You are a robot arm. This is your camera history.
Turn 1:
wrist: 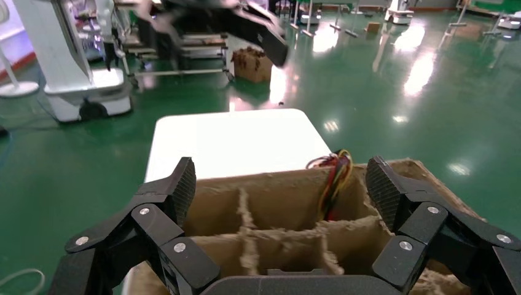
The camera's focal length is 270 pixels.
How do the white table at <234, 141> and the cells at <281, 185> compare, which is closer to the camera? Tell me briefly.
The cells is the nearer one.
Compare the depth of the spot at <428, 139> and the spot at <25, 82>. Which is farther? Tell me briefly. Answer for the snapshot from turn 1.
the spot at <25, 82>
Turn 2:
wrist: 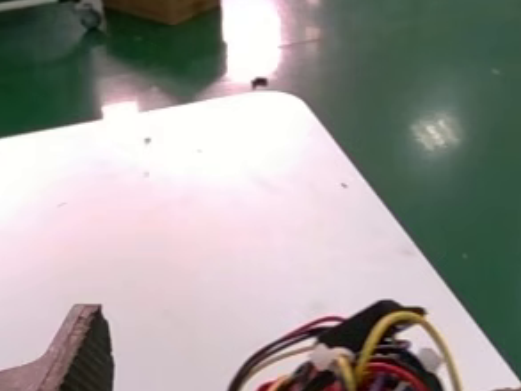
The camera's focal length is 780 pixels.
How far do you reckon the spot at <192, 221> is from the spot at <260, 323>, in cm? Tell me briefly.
14 cm or so.
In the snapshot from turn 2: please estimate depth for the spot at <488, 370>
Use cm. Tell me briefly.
It's about 52 cm away.
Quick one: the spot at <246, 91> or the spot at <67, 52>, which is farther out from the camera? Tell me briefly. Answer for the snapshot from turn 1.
The spot at <246, 91>, by depth.
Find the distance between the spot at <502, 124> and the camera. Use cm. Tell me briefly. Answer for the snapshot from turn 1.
Roughly 251 cm from the viewpoint.
